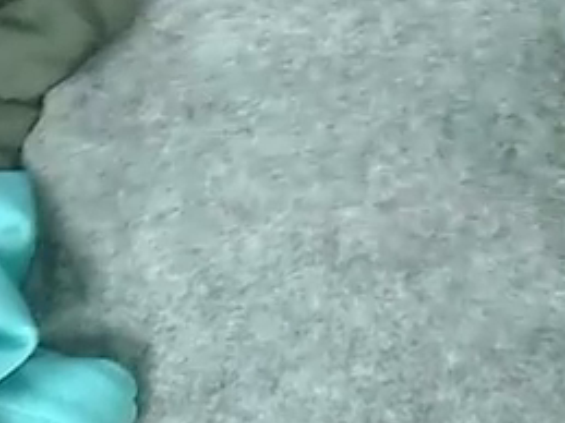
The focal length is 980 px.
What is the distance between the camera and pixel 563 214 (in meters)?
0.264

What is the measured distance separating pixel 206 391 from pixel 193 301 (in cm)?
2.6

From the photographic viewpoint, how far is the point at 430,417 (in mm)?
266

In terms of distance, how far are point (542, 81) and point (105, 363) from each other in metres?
0.142

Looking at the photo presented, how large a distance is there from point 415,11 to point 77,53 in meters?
0.092

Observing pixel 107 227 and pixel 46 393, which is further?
pixel 107 227

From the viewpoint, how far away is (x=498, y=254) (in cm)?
26.7

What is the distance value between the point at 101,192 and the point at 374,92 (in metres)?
0.083

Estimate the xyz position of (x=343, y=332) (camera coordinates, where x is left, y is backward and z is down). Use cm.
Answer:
(-1.7, -27.3, 3.4)

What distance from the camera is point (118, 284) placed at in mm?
286

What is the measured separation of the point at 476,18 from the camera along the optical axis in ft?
0.898

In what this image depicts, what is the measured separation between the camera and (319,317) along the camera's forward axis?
274mm

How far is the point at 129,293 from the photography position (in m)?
0.285

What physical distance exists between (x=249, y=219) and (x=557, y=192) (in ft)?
0.282

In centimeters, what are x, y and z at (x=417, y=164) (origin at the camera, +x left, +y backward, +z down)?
(-3.7, -27.3, -1.3)

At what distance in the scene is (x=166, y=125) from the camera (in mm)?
287

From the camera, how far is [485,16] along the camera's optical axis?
0.273 m

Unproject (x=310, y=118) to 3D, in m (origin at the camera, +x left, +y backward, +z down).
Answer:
(-0.008, -0.280, -0.026)

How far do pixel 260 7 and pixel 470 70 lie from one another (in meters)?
0.062
